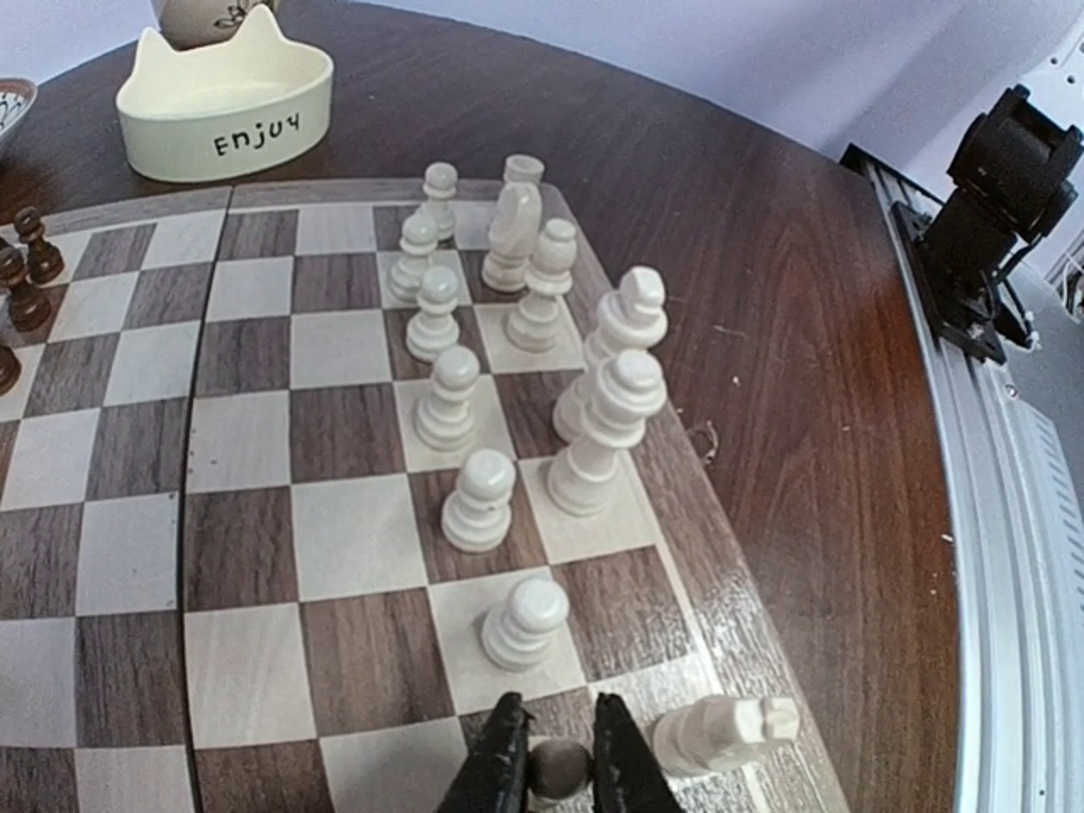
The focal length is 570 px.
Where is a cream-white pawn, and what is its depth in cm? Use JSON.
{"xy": [532, 326], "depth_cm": 17.2}
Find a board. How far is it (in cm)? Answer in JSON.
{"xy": [239, 605], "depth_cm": 10.9}
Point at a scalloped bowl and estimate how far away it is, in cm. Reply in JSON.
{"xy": [234, 109], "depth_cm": 21.7}
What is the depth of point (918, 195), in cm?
50.0
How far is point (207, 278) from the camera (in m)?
0.164
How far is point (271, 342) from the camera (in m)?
0.154
